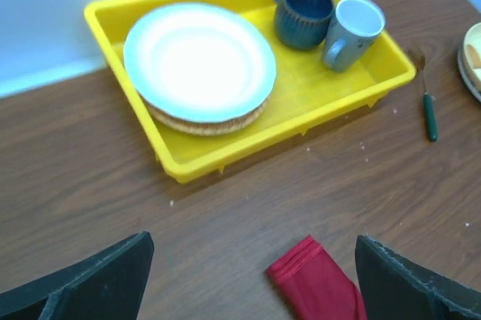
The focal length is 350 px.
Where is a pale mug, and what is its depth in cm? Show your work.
Position in the image: (358, 21)
Opposite edges: (324, 63), (371, 2)
Size in the image = √((371 - 324)² + (63 - 2)²) = 77 px
True size ≈ 10.3 cm
Distance = focal length × true size / size in the image = 350 × 10.3 / 77 = 46.8 cm
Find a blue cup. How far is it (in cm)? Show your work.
Position in the image: (304, 7)
Opposite edges: (275, 9), (329, 23)
Size in the image = √((329 - 275)² + (23 - 9)²) = 56 px
True size ≈ 7.9 cm
Distance = focal length × true size / size in the image = 350 × 7.9 / 56 = 49.4 cm
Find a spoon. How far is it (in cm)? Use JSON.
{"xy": [476, 61], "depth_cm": 60.1}
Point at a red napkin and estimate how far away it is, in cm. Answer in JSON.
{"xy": [326, 301], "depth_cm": 38.0}
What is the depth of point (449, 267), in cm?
45.2
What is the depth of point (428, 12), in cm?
65.9
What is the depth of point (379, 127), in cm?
51.7
